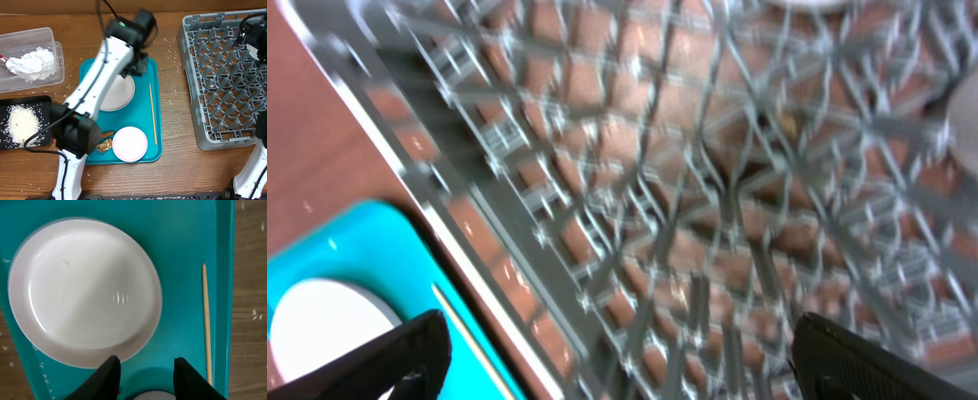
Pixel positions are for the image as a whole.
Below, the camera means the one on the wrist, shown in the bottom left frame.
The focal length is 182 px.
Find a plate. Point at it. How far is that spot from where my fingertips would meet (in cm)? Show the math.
Where the fingertips would meet: at (145, 364), depth ≈ 9.5 cm
Plate: at (85, 291), depth ≈ 24.1 cm
Forward = object depth - fingertip depth = 24.1 - 9.5 = 14.6 cm
Right of the fingertips ≈ -8.2 cm
Down from the fingertips ≈ -4.6 cm
Total distance = √(forward² + right² + down²) = √(14.6² + (-8.2)² + (-4.6)²) = 17.4 cm
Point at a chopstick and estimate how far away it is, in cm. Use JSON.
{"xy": [207, 322], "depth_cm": 25.2}
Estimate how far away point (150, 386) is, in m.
0.29
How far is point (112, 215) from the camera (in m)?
0.21
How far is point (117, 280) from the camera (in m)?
0.23
